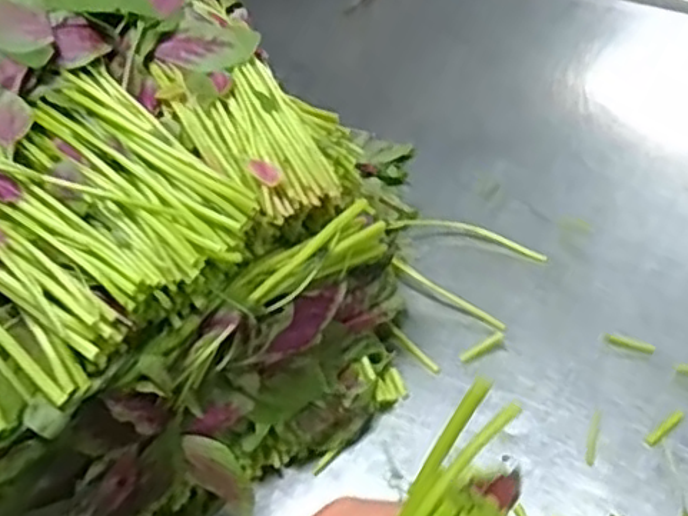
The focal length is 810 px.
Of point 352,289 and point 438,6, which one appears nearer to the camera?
point 352,289

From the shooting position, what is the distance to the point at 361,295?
602 mm

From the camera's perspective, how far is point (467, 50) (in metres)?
0.892

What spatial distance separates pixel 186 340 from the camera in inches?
20.06

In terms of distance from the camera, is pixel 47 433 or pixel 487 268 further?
pixel 487 268

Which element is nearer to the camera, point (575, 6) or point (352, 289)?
point (352, 289)

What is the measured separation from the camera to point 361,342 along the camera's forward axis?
61.9cm

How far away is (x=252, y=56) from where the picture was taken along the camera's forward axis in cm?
61.1

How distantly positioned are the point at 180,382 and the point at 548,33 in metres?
0.617

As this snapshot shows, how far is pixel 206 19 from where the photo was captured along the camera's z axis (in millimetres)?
620

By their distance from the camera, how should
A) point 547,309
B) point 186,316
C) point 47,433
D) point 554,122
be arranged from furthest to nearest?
point 554,122
point 547,309
point 186,316
point 47,433

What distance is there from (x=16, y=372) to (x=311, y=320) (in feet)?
0.618

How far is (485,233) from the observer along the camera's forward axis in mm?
723

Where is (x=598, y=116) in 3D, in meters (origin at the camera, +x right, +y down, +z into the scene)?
(0.262, -0.146, 0.802)

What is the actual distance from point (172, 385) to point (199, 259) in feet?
0.255

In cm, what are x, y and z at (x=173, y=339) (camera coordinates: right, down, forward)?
(-10.1, 4.9, 50.3)

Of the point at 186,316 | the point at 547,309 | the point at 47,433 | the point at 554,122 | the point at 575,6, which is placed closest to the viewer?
the point at 47,433

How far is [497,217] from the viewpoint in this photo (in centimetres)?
73.3

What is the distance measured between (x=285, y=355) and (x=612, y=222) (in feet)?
1.090

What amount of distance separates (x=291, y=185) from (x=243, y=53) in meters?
0.121

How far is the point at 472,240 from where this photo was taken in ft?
2.359

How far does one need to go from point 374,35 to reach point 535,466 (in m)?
0.560

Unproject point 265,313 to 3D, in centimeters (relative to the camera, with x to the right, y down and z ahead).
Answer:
(-5.1, 3.7, 54.6)
